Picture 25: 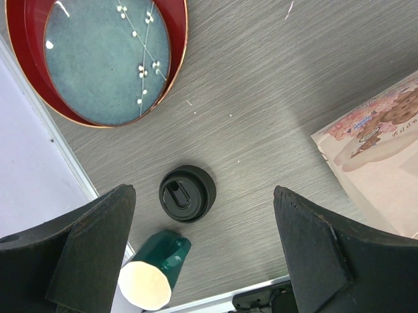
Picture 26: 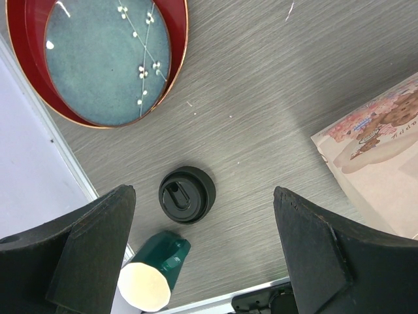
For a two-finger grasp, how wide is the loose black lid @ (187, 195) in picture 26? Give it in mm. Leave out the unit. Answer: 91
